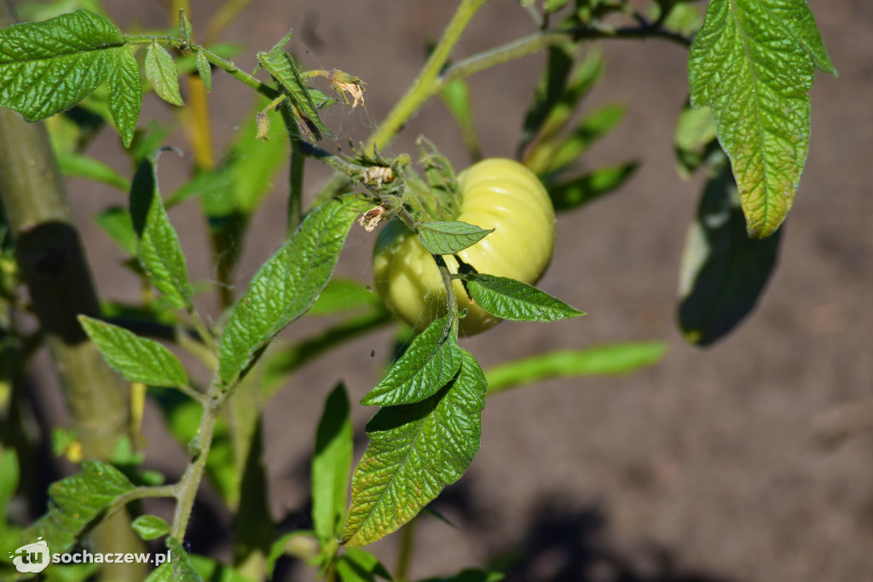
Q1. Between point (177, 290) and the unripe tomato at pixel (492, 254), how far is it?
a) 0.041 m
b) 0.113 m
c) 0.068 m
d) 0.025 m
A1. b)

Q2. Is point (177, 290) nearer to the camera than the green leaf at pixel (414, 455), or the other way round?
a) point (177, 290)
b) the green leaf at pixel (414, 455)
A2. b)

Q3. Is point (729, 233) farther from the camera than point (410, 282), or is it the other way around?
a) point (729, 233)
b) point (410, 282)
A3. a)

Q4. how far away is point (410, 282) from the green leaf at pixel (414, 455)
a) 0.074 m
b) 0.036 m
A4. a)

Q5. Compute the norm of the vector from point (737, 94) to point (729, 233).
a) 0.056 m
b) 0.129 m
c) 0.195 m
d) 0.085 m
A5. c)

